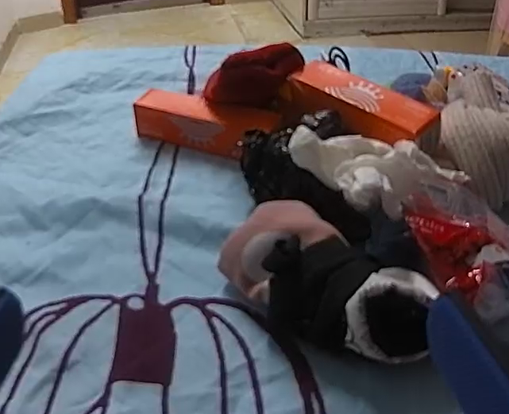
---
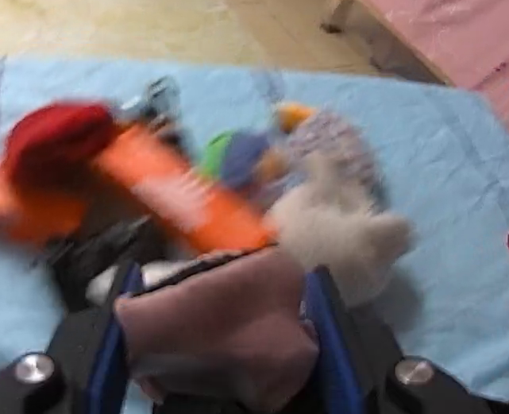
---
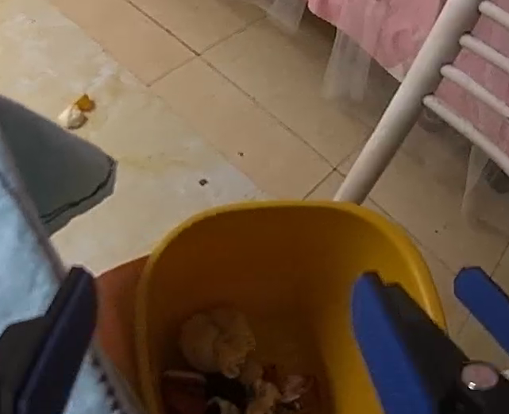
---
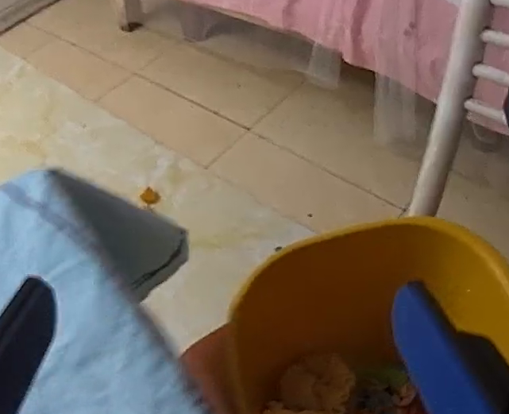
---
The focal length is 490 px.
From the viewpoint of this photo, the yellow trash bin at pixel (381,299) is 45.3 cm away.
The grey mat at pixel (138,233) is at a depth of 40.7 cm.
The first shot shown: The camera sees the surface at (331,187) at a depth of 22.2 cm.
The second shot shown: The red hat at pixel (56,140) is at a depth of 20.7 cm.
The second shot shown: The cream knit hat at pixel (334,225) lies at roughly 22.2 cm from the camera.
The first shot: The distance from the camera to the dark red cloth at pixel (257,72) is 26.9 cm.
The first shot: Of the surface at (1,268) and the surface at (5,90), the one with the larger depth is the surface at (5,90).
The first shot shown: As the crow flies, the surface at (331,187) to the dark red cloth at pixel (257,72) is 8.8 cm.
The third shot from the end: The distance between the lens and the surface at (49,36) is 154.8 cm.
